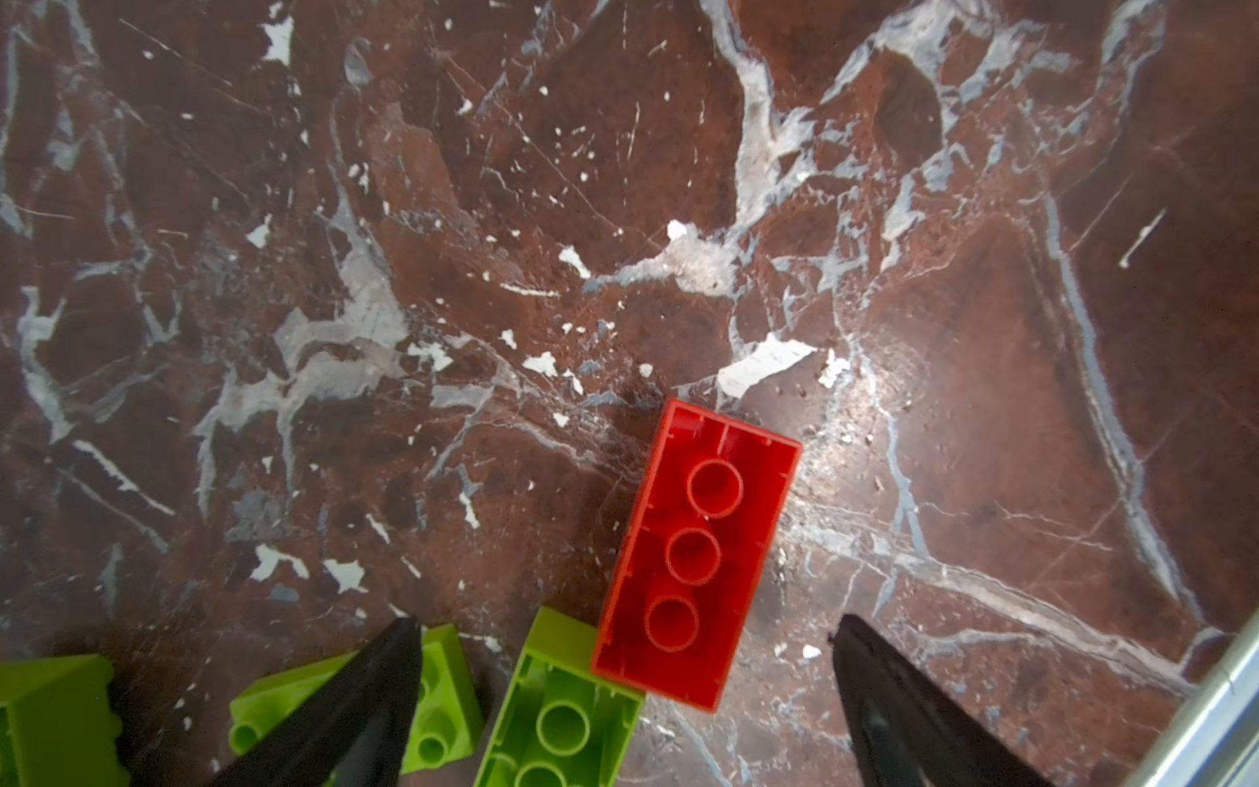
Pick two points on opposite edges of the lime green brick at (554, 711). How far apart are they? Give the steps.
Real size ≈ 3.2 cm
Edge pixels: (508, 695), (630, 739)
Size in pixels = √((630 − 508)² + (739 − 695)²) = 130 px
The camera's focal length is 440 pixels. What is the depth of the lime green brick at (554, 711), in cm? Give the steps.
Depth = focal length × real size ÷ size in pixels = 440 × 3.2 ÷ 130 = 10.8 cm
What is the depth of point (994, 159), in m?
0.118
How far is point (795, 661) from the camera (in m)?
0.127
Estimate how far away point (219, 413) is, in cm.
12.8
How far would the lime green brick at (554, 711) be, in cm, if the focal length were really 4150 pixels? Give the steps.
Depth = focal length × real size ÷ size in pixels = 4150 × 3.2 ÷ 130 = 102.2 cm
